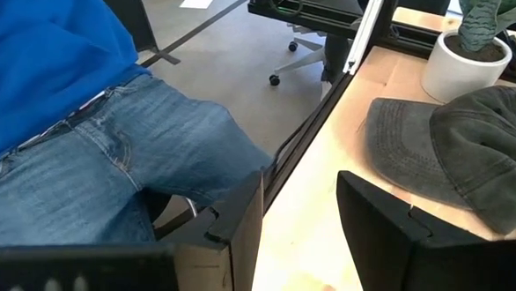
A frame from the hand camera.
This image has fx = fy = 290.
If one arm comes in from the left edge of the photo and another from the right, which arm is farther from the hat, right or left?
left
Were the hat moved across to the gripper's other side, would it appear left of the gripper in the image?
yes
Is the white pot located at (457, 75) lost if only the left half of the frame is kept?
yes
